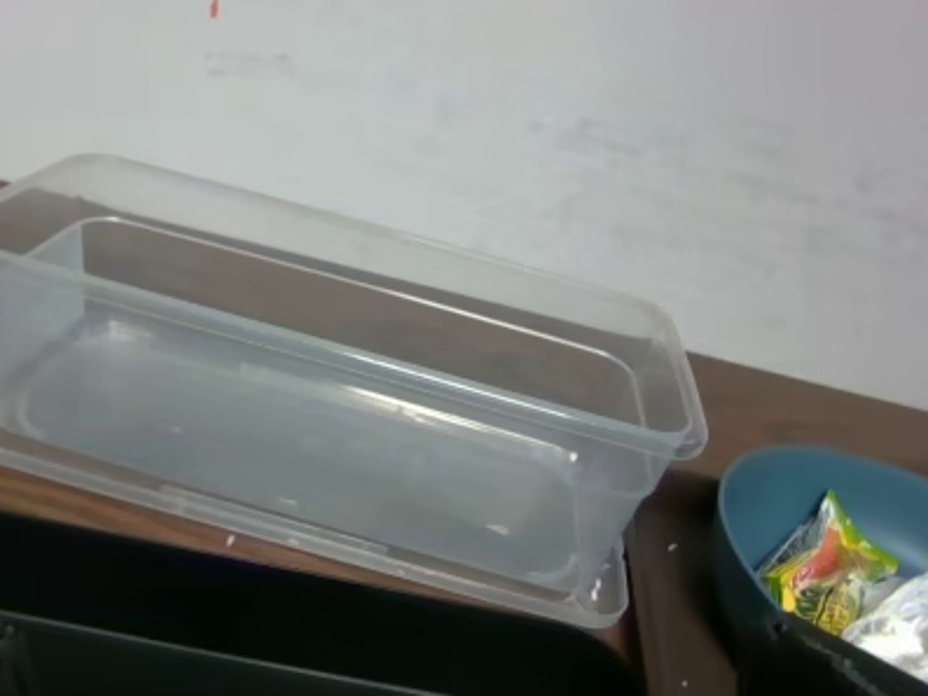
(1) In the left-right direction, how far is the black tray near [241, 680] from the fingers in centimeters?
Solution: Around 4.9 centimetres to the left.
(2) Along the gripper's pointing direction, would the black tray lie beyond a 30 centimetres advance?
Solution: no
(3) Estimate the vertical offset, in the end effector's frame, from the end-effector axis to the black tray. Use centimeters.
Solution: 14.3 centimetres down.
